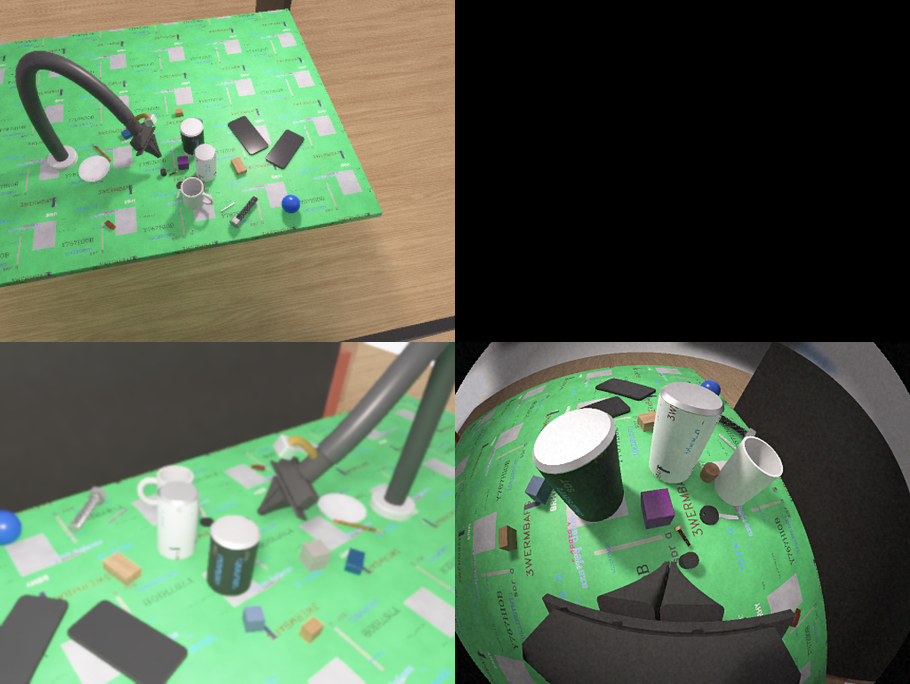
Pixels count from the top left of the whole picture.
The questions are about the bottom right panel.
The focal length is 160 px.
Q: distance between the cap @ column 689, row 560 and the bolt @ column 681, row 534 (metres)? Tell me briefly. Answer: Somewhere around 0.036 m.
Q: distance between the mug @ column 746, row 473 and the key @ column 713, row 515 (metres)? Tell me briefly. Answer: Somewhere around 0.074 m.
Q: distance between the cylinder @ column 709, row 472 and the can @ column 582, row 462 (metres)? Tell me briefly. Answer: Somewhere around 0.171 m.
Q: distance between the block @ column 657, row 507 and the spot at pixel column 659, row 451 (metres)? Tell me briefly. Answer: Somewhere around 0.064 m.
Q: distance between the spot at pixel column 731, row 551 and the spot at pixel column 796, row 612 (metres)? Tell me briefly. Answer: Somewhere around 0.174 m.
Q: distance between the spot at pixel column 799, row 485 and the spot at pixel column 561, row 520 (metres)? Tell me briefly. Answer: Somewhere around 0.740 m.
